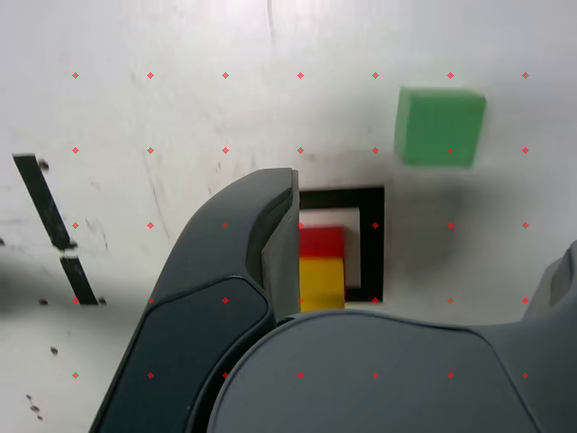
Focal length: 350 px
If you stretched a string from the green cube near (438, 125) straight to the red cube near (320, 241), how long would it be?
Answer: 108 mm.
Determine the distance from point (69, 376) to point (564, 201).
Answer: 504 mm.
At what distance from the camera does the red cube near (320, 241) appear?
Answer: 252 mm.
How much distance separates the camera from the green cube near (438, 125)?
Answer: 196 mm.
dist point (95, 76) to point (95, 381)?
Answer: 333 mm.
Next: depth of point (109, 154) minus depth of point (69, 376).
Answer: -125 mm.
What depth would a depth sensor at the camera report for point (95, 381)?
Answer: 396 mm.
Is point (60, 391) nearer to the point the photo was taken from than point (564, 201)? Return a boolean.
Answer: False
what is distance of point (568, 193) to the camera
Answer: 241 mm.
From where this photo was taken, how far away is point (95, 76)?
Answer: 246 mm.
